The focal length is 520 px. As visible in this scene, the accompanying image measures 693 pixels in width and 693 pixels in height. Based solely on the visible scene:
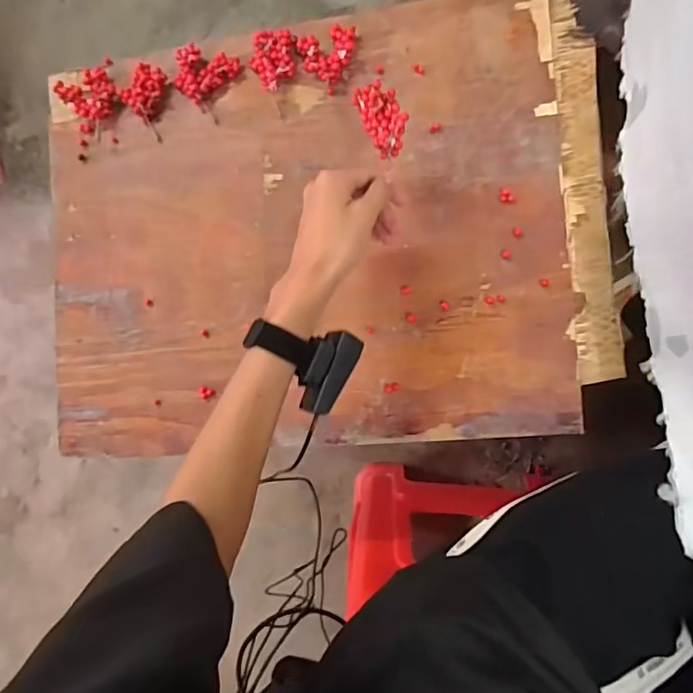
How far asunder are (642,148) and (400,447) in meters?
0.680

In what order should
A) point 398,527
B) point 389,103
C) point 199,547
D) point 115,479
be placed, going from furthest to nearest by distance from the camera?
point 115,479
point 398,527
point 389,103
point 199,547

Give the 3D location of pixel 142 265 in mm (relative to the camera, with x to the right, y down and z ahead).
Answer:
(-228, -90, 586)

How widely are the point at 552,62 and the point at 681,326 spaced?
0.960 feet

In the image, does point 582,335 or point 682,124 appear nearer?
point 682,124

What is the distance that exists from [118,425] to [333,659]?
1.074 ft

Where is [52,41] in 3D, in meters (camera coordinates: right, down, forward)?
(-0.659, -0.684, 1.173)

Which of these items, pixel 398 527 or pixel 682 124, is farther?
pixel 398 527

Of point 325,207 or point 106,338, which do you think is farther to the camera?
point 106,338

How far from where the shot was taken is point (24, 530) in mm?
1149

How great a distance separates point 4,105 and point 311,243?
1.156 metres

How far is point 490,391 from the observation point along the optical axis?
523mm

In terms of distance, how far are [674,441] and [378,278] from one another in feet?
0.985

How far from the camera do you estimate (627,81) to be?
50.2cm

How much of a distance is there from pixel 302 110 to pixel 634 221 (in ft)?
1.156

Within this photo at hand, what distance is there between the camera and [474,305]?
20.75 inches

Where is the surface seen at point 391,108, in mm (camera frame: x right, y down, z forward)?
(40, -214, 471)

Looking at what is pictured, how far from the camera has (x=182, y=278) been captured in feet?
1.881

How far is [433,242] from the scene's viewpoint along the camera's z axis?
1.741 feet

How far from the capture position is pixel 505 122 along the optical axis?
524 millimetres

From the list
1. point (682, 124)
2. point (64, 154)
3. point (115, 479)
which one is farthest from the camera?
point (115, 479)

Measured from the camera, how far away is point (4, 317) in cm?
117.2

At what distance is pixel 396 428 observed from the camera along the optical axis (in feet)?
1.742
